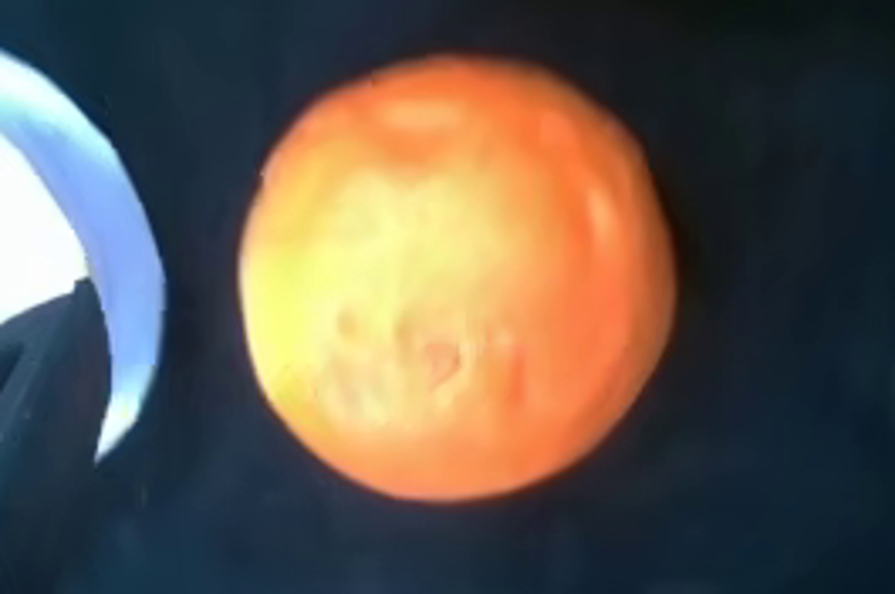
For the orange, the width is 7 centimetres.
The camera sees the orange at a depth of 15 centimetres.
